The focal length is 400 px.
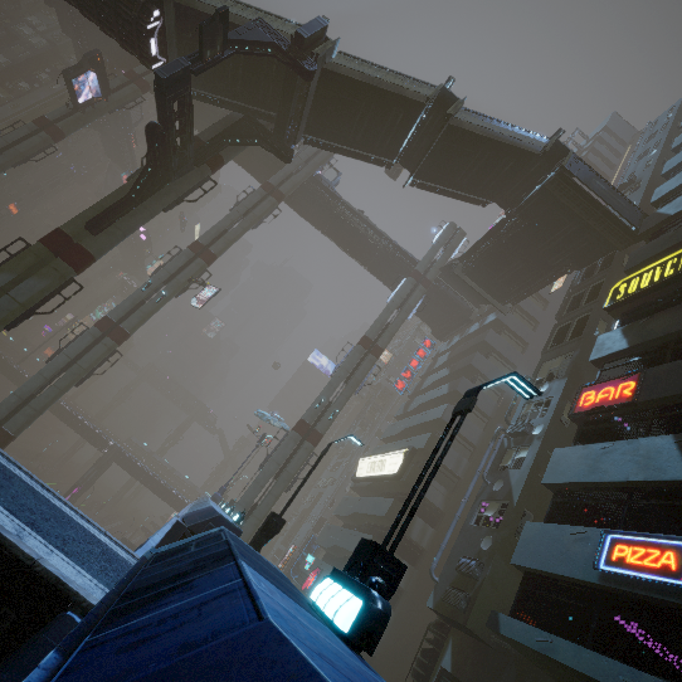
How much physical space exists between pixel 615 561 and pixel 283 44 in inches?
909

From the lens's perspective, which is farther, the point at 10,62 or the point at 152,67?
the point at 10,62

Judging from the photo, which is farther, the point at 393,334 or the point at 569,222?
the point at 393,334

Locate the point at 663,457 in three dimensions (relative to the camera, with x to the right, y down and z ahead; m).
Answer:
(8.76, 3.15, 10.98)

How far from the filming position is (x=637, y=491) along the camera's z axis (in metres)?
11.3

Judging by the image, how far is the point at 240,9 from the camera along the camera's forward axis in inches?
779

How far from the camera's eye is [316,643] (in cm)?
200

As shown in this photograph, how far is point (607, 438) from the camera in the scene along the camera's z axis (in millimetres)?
13674

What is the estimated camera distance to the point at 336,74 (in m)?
20.4

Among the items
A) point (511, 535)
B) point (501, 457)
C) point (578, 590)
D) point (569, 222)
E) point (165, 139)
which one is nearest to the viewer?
point (578, 590)

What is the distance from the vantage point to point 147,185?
65.0ft

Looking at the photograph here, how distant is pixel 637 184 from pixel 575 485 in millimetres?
27840

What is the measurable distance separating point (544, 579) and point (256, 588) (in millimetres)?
12909

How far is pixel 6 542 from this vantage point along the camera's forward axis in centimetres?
618

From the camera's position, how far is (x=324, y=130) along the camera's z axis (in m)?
23.5

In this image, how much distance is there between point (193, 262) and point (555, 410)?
2688 centimetres

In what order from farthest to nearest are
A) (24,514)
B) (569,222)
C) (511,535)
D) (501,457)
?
(569,222) → (501,457) → (511,535) → (24,514)

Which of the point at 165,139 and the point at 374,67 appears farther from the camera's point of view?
the point at 374,67

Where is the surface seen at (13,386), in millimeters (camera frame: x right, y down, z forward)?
(-61230, 8528, 74740)

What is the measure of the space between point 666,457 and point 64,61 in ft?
257

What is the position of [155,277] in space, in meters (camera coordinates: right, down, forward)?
(-14.03, -4.82, 30.36)

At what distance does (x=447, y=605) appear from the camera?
16266 millimetres

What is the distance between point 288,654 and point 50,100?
73621mm
